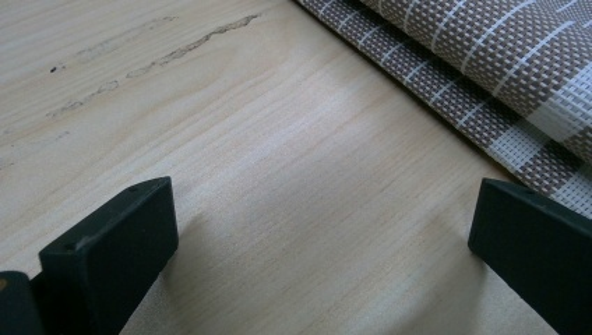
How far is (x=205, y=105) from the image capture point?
12.1 centimetres

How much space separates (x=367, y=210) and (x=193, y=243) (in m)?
0.058

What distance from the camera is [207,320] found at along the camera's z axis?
87 mm

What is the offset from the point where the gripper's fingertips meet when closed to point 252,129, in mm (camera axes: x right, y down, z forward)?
(-26, -22, 2)

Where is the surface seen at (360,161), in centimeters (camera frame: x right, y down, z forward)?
(2.3, -0.2, 11.0)

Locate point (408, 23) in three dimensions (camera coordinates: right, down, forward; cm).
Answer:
(4.0, -5.1, 10.7)

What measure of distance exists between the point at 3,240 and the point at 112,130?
48 mm

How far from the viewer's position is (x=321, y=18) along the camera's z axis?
0.137 m

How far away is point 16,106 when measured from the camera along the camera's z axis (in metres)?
0.121

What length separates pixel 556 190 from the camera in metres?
0.094

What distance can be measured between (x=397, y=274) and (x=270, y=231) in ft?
0.137

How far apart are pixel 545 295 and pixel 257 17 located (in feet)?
0.477

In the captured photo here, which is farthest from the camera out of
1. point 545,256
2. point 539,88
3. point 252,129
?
point 252,129

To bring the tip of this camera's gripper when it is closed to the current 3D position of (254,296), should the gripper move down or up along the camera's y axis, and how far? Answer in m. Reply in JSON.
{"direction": "down", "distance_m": 0.031}

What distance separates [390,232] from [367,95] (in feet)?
0.183

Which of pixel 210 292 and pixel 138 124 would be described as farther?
pixel 138 124

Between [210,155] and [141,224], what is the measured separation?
0.146 feet

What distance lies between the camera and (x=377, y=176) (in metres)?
0.107

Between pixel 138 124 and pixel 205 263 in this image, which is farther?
pixel 138 124

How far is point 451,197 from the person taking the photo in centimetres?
10.3

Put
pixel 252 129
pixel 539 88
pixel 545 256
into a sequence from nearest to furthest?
pixel 545 256, pixel 539 88, pixel 252 129

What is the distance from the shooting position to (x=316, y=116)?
4.65 inches

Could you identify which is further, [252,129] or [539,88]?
[252,129]

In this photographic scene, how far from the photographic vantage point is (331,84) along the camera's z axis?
0.125 meters

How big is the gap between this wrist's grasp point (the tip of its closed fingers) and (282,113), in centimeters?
3.3

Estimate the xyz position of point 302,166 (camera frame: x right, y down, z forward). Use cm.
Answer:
(0.2, 0.0, 10.9)

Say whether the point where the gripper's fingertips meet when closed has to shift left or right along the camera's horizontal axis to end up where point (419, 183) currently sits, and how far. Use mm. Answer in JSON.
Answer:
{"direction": "right", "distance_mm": 34}
